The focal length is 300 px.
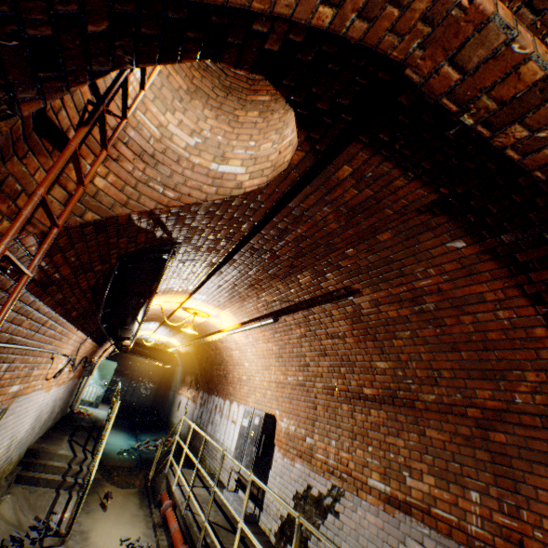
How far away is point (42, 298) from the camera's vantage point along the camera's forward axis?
9.28ft

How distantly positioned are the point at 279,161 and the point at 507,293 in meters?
2.22

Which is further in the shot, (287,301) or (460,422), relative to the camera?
(287,301)

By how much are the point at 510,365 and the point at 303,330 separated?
3.04 metres

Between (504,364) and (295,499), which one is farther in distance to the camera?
(295,499)

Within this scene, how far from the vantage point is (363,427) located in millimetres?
4350

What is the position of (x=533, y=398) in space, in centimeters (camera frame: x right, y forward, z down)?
(220, 260, 105)

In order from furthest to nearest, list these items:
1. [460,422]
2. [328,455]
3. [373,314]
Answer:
[328,455], [373,314], [460,422]

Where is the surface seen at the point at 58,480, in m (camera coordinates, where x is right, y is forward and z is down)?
(-4.54, 6.29, 4.32)

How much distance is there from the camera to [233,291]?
538cm

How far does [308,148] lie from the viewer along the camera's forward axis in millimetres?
2144

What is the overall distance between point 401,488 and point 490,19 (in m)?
4.34

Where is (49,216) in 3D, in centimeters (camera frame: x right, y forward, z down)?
(-123, 160, -32)

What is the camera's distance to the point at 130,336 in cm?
591

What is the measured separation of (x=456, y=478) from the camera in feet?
10.2

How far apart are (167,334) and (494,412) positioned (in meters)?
12.6

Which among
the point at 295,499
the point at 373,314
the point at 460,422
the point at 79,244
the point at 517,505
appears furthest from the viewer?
the point at 295,499

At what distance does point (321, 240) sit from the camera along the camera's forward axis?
311 cm

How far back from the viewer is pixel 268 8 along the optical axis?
981 millimetres

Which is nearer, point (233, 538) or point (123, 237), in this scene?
point (123, 237)

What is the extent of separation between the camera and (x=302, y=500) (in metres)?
5.00

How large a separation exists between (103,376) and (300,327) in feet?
43.0

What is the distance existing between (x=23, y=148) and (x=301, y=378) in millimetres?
5399
